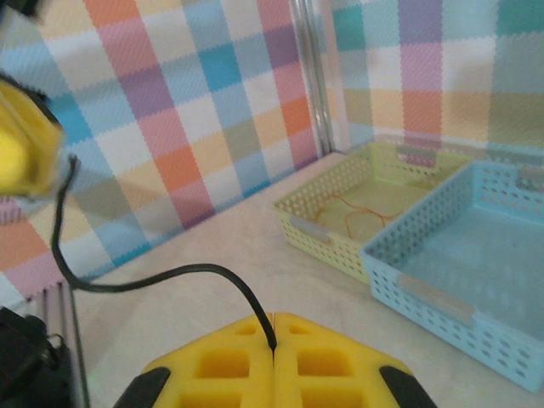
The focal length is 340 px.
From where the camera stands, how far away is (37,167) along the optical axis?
0.128 metres

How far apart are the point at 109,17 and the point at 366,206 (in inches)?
23.37

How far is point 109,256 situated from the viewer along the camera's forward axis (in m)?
0.736

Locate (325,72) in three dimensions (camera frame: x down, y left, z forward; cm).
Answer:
(-34.1, -14.9, 85.8)

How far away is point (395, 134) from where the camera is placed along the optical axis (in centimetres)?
76.1

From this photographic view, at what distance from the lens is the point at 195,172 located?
78.6 centimetres

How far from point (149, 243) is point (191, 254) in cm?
17.1

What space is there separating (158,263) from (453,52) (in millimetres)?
668

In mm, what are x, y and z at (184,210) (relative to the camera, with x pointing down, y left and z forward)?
(12, 201, 800)

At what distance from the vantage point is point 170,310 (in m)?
0.537

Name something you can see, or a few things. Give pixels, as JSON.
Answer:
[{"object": "orange cable", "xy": [362, 209]}]

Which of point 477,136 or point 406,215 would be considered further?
point 477,136

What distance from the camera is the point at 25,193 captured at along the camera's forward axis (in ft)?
0.431

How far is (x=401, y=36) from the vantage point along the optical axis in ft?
2.109

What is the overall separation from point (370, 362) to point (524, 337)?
30.0cm

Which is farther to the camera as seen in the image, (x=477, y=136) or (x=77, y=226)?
(x=77, y=226)

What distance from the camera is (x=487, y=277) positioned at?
433 millimetres

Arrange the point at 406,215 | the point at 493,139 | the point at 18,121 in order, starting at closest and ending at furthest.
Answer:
the point at 18,121 < the point at 406,215 < the point at 493,139
